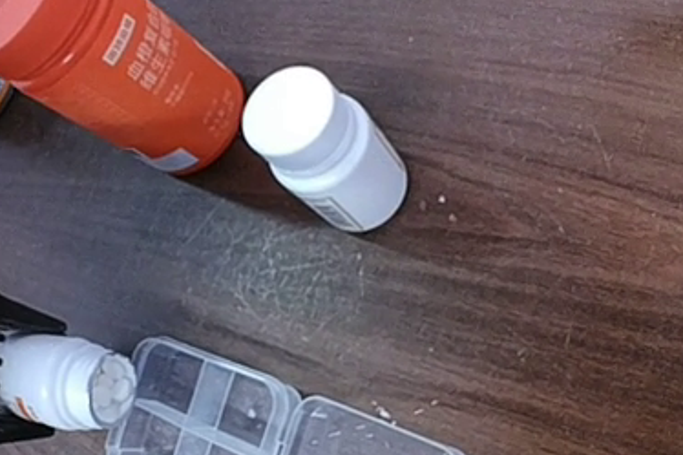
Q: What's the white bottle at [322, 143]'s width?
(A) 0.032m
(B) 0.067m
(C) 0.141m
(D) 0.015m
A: (A) 0.032m
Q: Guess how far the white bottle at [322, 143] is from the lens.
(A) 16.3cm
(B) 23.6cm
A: (A) 16.3cm
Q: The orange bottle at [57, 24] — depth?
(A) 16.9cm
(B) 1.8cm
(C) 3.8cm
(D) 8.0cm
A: (A) 16.9cm
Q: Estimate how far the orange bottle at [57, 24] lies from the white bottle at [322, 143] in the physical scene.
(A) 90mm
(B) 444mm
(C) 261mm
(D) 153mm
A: (A) 90mm
